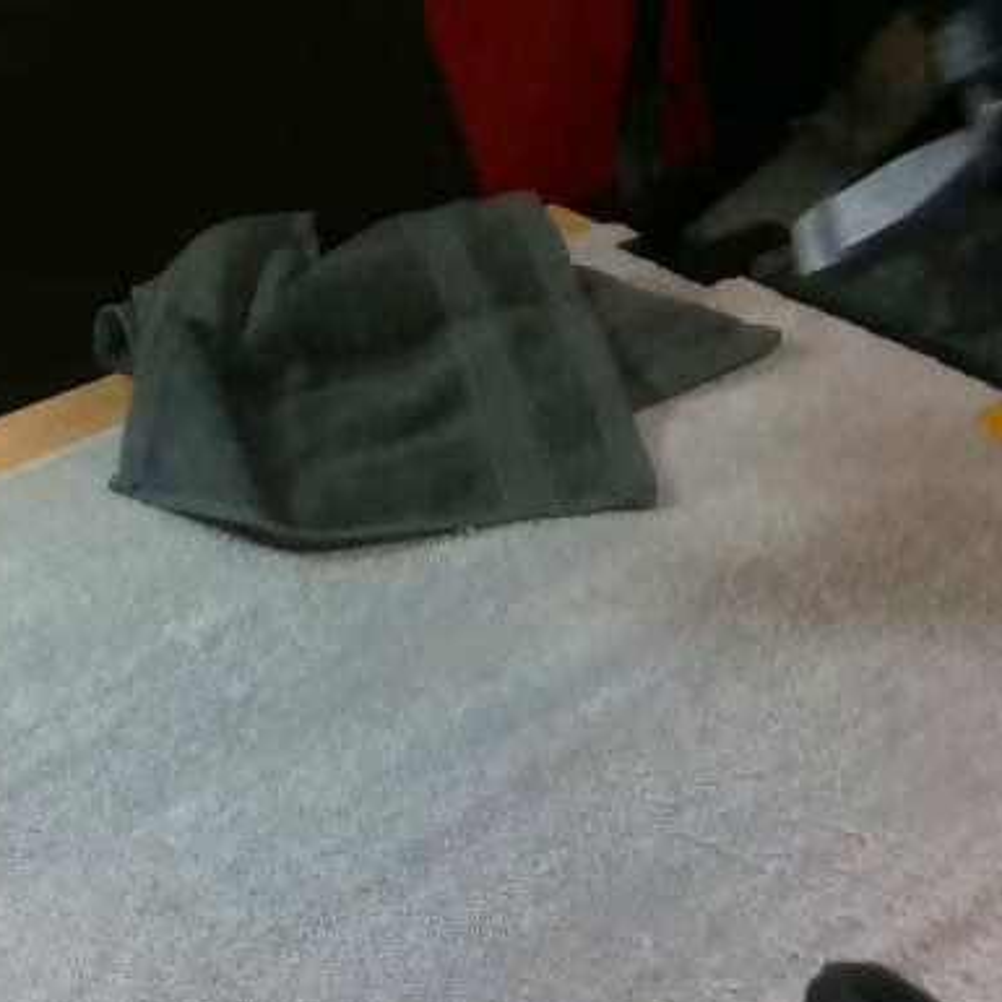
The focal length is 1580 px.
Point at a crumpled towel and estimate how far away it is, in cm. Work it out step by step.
Position in the image: (402, 378)
Edges: (131, 395), (776, 341)
Size in the image = sqrt((776 - 131)**2 + (395 - 341)**2) = 647 px
Real size ~ 31.8 cm
Distance from the camera = focal length * real size / size in the image = 1580 * 31.8 / 647 = 77.7 cm
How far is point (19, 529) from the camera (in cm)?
68.6
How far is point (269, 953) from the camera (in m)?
0.498
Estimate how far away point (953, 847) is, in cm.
51.8
